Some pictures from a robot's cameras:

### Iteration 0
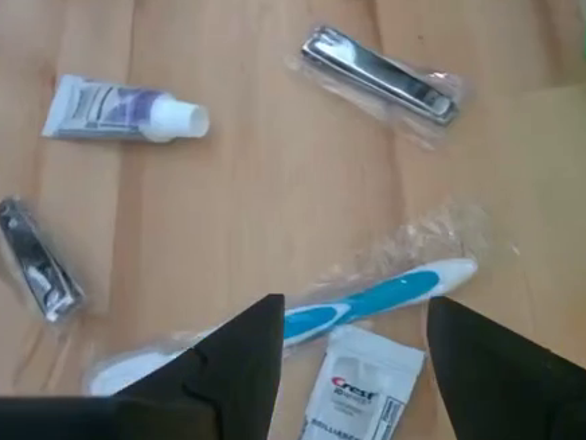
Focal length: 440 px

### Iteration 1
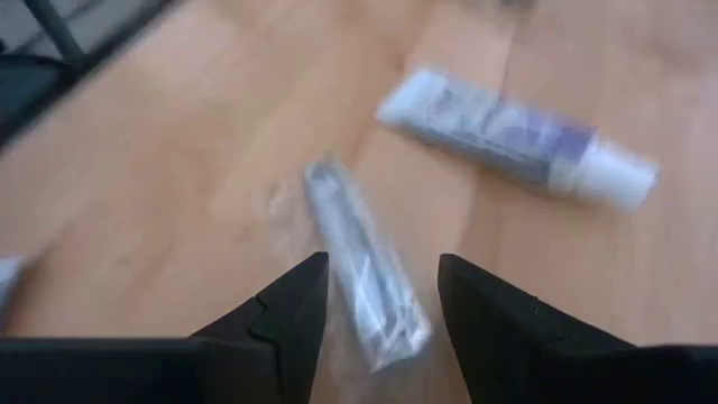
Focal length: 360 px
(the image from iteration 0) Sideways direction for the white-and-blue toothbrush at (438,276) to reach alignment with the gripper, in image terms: left.
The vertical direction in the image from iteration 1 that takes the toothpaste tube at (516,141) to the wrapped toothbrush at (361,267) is down.
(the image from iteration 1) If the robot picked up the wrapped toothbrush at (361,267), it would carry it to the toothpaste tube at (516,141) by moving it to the right in the frame.
